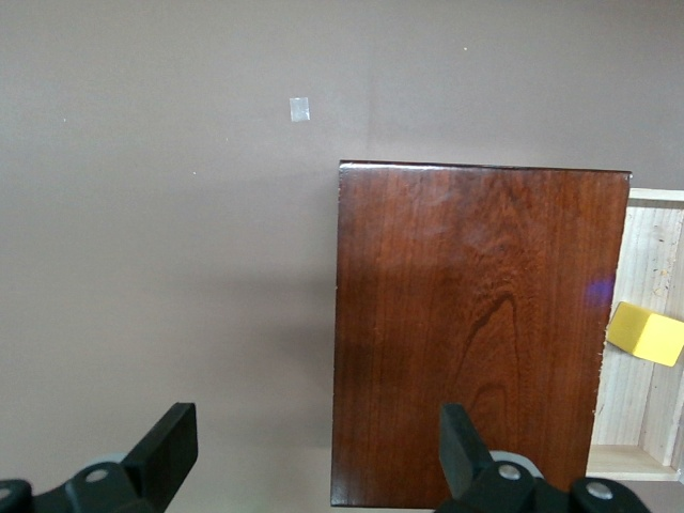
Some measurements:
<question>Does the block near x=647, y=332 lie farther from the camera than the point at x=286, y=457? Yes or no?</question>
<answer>No.</answer>
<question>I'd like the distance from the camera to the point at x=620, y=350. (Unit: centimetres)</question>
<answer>It's roughly 48.6 cm from the lens.</answer>
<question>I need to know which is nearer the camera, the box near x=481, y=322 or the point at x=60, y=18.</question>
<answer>Looks like the box near x=481, y=322.</answer>
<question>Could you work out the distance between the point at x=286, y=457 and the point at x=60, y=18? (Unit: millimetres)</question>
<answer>Best guess: 680 mm.</answer>
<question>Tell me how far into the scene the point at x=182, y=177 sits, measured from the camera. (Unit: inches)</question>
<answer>The point at x=182, y=177 sits about 22.1 in away.</answer>
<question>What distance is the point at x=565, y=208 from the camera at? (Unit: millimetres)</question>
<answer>Depth: 364 mm.</answer>
